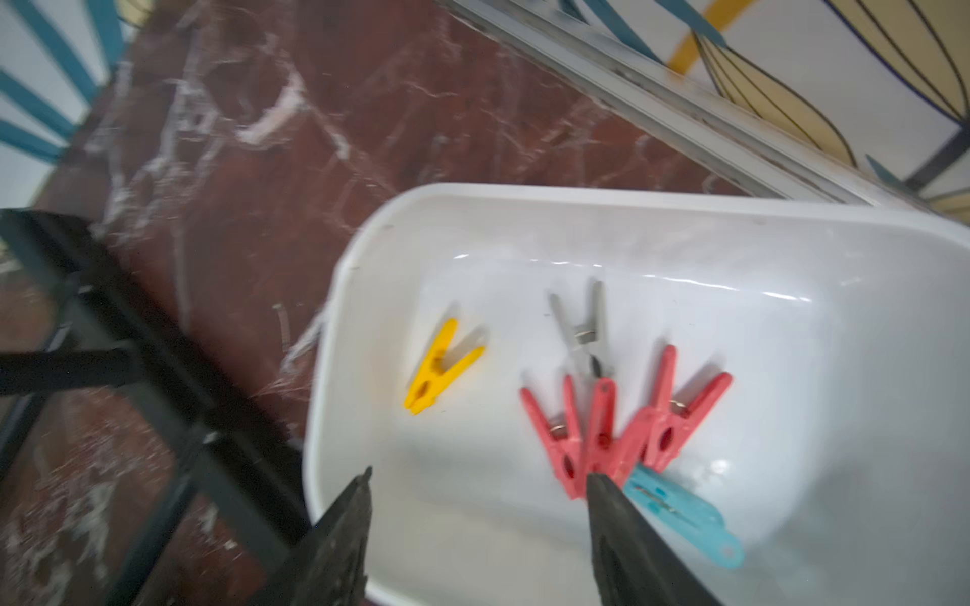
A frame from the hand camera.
Distance of the grey clothespin at (582,331) from the lens? Reply in plain English. -> The camera sees the grey clothespin at (582,331) at a depth of 7 inches.
Say which is nearer to the lens: the white bin or the yellow clothespin at (441,375). Reply in plain English. -> Of the yellow clothespin at (441,375) and the white bin, the one nearer the lens is the white bin.
the light blue clothespin at (682,511) broader than 0.3 inches
Write 1 for yes and 0 for no. -> 1
Find the distance between the light blue clothespin at (682,511) and the camera. Reply in plain English. -> The camera depth at the light blue clothespin at (682,511) is 6 inches.
